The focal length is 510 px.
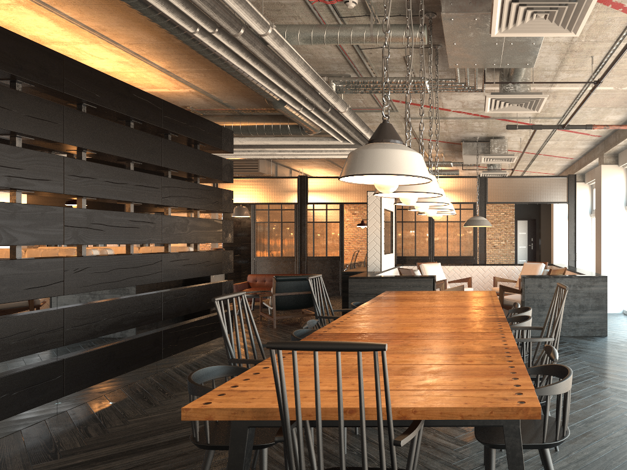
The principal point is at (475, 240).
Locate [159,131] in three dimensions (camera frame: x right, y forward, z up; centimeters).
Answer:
(-325, 525, 112)

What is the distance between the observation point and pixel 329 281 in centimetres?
1222

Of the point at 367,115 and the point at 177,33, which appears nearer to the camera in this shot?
the point at 177,33

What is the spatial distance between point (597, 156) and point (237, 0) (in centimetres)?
763

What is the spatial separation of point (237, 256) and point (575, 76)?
48.2 feet

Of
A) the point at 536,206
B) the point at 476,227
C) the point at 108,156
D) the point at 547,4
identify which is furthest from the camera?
the point at 536,206

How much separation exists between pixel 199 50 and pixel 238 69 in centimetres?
52

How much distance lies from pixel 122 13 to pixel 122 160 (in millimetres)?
1336

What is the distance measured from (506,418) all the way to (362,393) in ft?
1.53

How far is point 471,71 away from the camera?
17.6 feet

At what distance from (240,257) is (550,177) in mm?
11440

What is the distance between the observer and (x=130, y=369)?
4.63 meters

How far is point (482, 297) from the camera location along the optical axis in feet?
15.6

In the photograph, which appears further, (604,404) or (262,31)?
(604,404)

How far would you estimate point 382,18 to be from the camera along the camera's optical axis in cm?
407

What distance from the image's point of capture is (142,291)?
16.0ft

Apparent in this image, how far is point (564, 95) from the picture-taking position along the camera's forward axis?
628cm

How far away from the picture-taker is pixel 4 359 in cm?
339

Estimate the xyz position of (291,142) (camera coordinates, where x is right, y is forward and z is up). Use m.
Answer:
(-2.65, 7.35, 1.40)

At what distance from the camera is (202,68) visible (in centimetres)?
524

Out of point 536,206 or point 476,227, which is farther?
point 536,206

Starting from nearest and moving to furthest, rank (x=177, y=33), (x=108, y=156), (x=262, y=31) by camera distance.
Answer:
(x=262, y=31) < (x=177, y=33) < (x=108, y=156)

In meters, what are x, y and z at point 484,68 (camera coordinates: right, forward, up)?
(0.08, 4.66, 1.57)
